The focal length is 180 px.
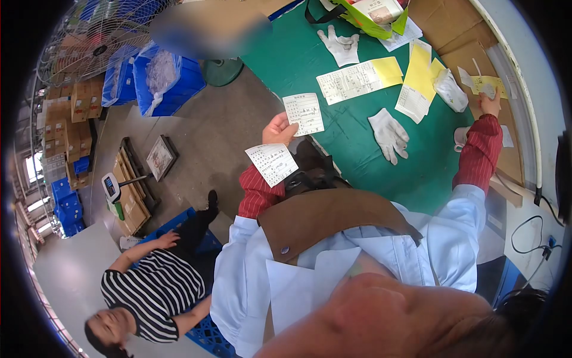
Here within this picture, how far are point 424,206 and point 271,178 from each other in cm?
59.2

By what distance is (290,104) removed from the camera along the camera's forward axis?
35.8cm

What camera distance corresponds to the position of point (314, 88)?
1.667 feet

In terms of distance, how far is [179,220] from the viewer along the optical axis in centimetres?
142.6

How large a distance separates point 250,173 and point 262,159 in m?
0.036

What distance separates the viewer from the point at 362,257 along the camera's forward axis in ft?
0.661

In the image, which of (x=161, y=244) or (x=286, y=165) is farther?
(x=161, y=244)

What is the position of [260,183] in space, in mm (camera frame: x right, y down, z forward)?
(-57, 8, 343)

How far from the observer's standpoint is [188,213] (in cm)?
156.1

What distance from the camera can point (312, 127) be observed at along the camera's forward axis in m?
0.380

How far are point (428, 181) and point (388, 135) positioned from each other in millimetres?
250

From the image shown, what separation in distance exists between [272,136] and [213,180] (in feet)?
4.553

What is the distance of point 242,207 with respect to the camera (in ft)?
1.215

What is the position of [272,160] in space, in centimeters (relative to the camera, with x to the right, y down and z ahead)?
(-3.4, -3.7, 35.0)

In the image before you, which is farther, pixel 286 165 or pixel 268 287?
pixel 286 165

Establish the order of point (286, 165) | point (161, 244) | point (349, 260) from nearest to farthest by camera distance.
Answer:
point (349, 260) < point (286, 165) < point (161, 244)

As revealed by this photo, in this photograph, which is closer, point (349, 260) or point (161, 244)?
point (349, 260)

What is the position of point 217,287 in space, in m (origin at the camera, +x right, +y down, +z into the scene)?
(-0.098, 0.143, 0.199)

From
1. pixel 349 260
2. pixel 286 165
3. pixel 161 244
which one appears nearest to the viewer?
pixel 349 260

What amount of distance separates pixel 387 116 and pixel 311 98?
0.276 meters

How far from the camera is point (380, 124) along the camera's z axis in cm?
48.2

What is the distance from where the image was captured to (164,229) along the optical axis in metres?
1.206

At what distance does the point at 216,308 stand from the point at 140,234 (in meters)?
2.833
